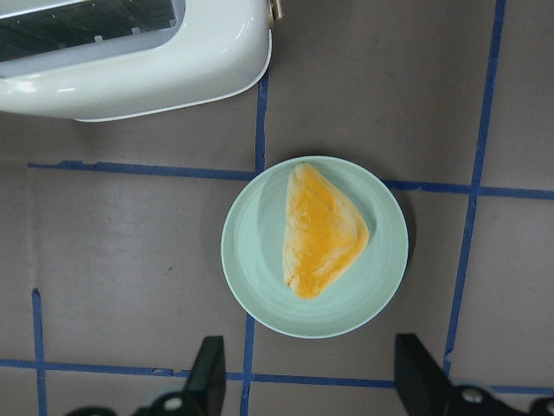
<question>Give me the depth of pixel (x=138, y=357). Report lengths in centimeters.</question>
<answer>Relative to the camera, pixel (x=138, y=357) sits at a depth of 46.9cm.</answer>
<question>Is pixel (x=388, y=238) more distant from the camera than 30cm? (yes/no)</question>
<answer>yes</answer>
<question>From this vantage point, how far off is pixel (x=472, y=37), in centimeters?</question>
<answer>Along the camera's viewing axis, pixel (x=472, y=37) is 41.1cm out.</answer>
<question>Tell me the distance from the viewpoint to pixel (x=376, y=203). Report lengths in centimeters.</question>
<answer>The distance between the camera and pixel (x=376, y=203) comes out to 42.8cm.</answer>
